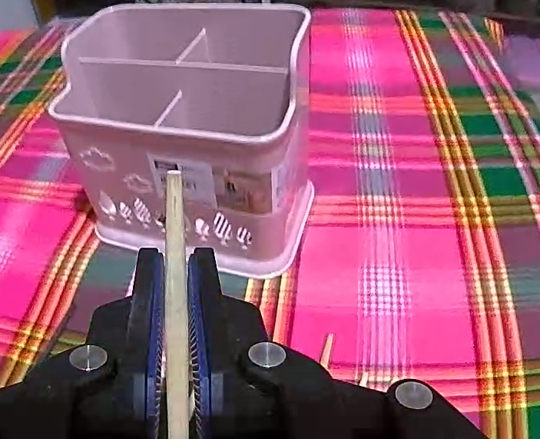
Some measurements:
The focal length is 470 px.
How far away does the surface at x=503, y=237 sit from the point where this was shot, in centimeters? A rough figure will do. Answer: 31 cm
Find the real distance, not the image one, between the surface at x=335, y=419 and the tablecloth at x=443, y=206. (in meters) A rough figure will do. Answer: 0.29 m
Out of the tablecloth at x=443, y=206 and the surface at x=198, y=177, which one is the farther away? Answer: the tablecloth at x=443, y=206
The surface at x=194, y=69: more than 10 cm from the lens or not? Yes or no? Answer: yes
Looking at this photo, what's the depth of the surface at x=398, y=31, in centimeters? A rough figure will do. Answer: 53 cm
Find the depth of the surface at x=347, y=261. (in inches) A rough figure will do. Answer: 12 in
